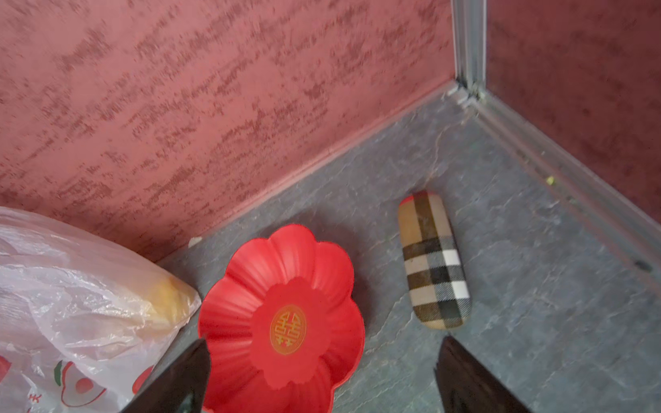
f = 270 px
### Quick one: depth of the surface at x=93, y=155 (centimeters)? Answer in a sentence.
The camera is 40 centimetres from the surface at x=93, y=155.

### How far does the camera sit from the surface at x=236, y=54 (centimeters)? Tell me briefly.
Roughly 36 centimetres from the viewpoint.

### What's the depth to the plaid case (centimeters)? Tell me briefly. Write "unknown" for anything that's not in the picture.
32 centimetres, roughly.

